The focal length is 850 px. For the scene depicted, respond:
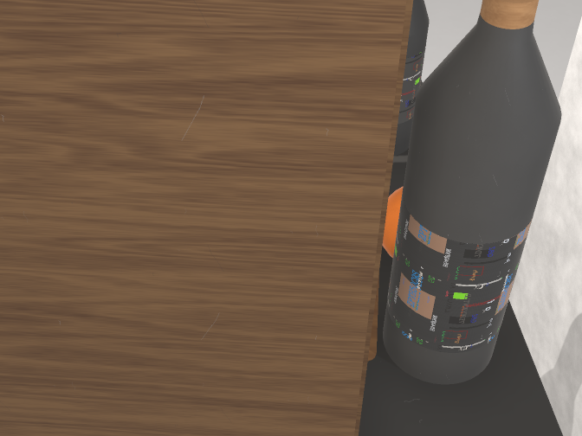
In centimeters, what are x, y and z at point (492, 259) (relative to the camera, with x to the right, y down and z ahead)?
(13.2, 2.8, 56.1)

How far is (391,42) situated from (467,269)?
0.257 metres

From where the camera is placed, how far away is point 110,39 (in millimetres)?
349

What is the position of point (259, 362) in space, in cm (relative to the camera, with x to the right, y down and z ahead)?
(-1.9, 8.4, 49.7)

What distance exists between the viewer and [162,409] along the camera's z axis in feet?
1.766

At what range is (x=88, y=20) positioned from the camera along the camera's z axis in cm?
34.3

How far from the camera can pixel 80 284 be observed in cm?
45.8

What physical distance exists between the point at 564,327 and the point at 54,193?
1046 millimetres

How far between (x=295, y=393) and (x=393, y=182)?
35.0 cm

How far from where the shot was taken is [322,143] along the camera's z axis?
1.249 ft

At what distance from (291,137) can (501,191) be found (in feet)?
0.618

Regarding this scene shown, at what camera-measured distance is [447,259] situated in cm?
56.3

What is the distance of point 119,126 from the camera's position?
380mm

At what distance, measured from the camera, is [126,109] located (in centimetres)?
37.3

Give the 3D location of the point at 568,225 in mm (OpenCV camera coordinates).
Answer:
(405, 11, 1254)

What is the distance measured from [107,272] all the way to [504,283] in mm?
282

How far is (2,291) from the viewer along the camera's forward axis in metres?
0.466

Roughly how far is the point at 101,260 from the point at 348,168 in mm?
144
